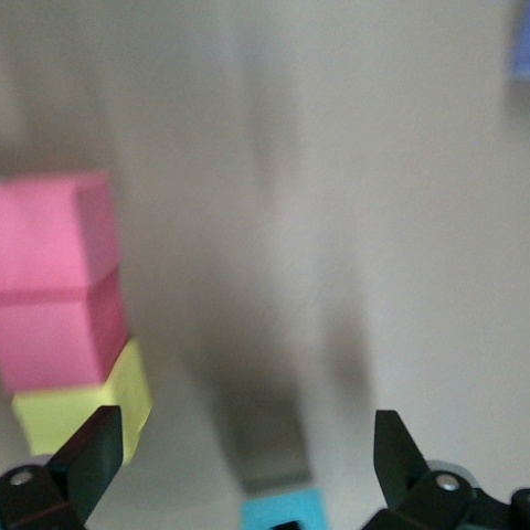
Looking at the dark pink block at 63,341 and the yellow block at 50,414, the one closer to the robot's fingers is the dark pink block.
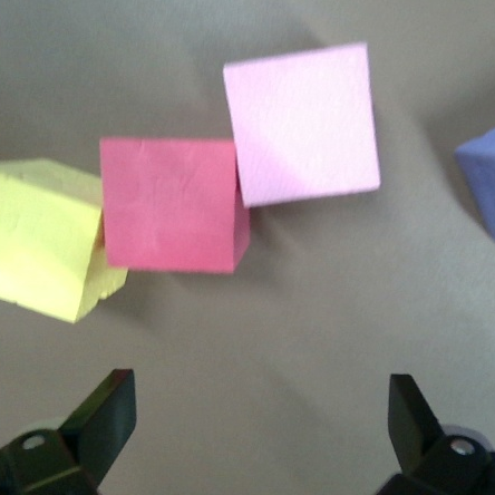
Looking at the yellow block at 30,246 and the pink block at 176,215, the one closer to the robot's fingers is the pink block.
